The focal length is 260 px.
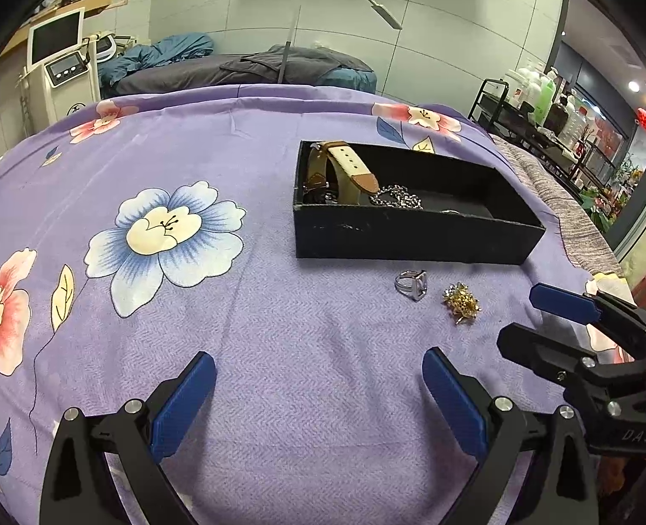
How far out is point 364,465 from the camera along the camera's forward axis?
8.8 cm

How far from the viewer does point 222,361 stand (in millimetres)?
115

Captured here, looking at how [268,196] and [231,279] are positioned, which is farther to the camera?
[268,196]

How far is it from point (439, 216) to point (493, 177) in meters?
0.14

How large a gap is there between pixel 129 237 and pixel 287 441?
184 millimetres

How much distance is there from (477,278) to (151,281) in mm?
227

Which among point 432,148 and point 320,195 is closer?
point 320,195

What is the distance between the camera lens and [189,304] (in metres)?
0.14

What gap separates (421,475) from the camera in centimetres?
8.3

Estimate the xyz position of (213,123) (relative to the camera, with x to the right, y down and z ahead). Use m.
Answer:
(-0.158, -0.204, 0.314)

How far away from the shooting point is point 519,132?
21.66 inches

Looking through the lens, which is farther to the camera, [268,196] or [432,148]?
[432,148]

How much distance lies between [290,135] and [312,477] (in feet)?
1.09

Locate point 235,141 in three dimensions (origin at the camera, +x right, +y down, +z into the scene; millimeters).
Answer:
(-104, -147, 276)

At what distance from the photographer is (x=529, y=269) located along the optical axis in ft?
0.57

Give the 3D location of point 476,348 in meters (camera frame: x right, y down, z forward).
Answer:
(0.093, 0.050, 0.130)

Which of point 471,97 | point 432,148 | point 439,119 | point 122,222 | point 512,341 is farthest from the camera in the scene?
point 471,97

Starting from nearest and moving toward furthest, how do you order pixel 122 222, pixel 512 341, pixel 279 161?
pixel 512 341, pixel 122 222, pixel 279 161

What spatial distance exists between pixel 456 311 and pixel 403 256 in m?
0.05

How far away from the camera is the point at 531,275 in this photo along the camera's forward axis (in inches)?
6.66

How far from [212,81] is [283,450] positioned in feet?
3.52

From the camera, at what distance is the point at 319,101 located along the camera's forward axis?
349mm

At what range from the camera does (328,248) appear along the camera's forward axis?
0.16 meters
